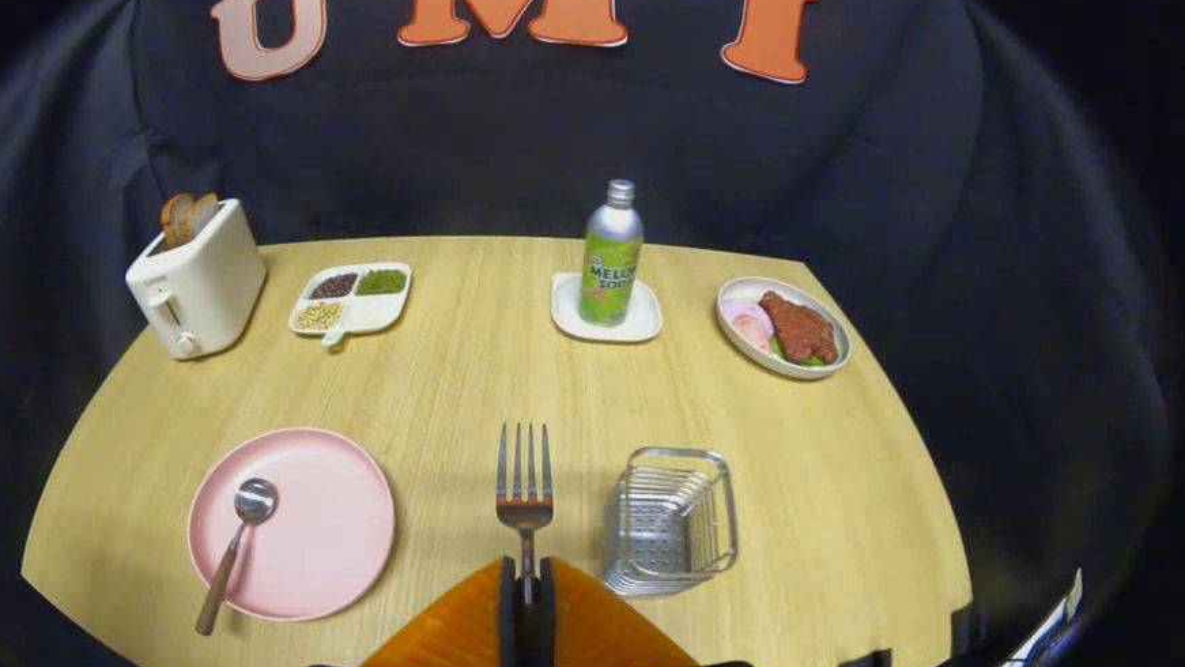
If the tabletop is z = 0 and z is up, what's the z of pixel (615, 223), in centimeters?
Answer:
Its height is 15.5 centimetres.
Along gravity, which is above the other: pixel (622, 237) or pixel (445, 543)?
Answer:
Pixel (622, 237) is higher.
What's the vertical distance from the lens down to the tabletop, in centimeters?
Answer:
It's 34.3 centimetres up.
